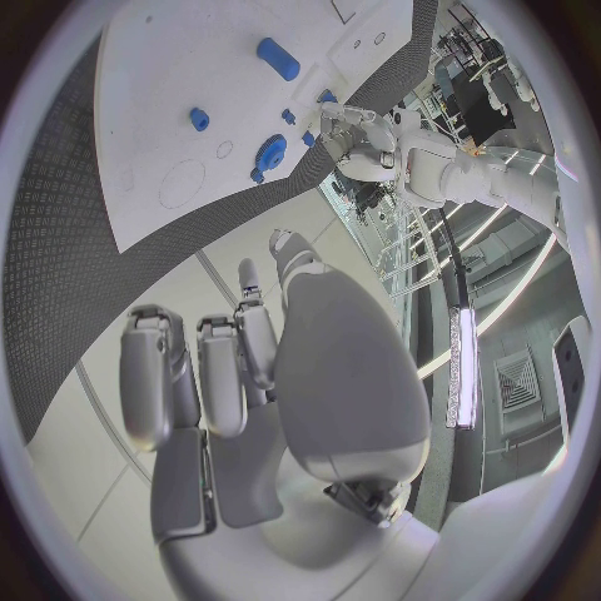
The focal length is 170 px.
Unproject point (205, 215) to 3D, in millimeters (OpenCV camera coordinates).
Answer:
(-163, -125, 268)

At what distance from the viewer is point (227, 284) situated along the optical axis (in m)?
1.001

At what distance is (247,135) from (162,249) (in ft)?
0.647

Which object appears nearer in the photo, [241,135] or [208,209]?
[241,135]

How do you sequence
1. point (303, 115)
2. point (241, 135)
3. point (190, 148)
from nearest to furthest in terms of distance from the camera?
point (190, 148) → point (241, 135) → point (303, 115)

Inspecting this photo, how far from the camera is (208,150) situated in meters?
0.153

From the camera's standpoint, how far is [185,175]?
15.5 centimetres

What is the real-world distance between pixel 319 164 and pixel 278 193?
186 mm

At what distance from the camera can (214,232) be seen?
34.6 centimetres

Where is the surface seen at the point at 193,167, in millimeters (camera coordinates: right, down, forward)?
(-121, -127, 154)

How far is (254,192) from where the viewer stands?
1.148 feet

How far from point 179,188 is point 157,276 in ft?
0.583

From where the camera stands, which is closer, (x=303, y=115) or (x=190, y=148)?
(x=190, y=148)

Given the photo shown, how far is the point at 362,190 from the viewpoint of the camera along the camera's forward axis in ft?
5.639

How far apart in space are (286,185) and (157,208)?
15.61 inches

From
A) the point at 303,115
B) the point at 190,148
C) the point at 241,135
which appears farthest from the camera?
the point at 303,115

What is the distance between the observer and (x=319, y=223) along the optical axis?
1254 millimetres

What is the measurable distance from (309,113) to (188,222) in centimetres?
25.5

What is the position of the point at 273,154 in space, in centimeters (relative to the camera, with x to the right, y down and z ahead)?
(-3.5, -19.2, 23.5)

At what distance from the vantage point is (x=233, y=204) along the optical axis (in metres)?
0.322

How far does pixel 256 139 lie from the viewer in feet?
0.651

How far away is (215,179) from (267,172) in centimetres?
13.3
